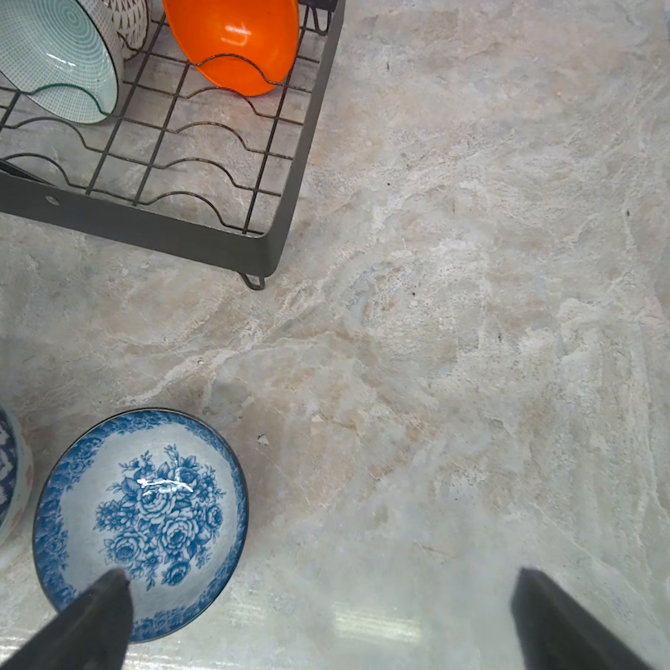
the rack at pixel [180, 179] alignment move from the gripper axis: Left: 121mm, up: 62mm.
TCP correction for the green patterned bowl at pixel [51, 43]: Left: 218mm, up: 157mm.
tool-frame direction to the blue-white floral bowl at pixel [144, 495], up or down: Down.
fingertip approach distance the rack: 322mm.
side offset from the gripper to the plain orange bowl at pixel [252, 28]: Left: 55mm.
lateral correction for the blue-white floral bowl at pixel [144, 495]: Left: 119mm.
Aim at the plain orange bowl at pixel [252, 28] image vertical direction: Up.
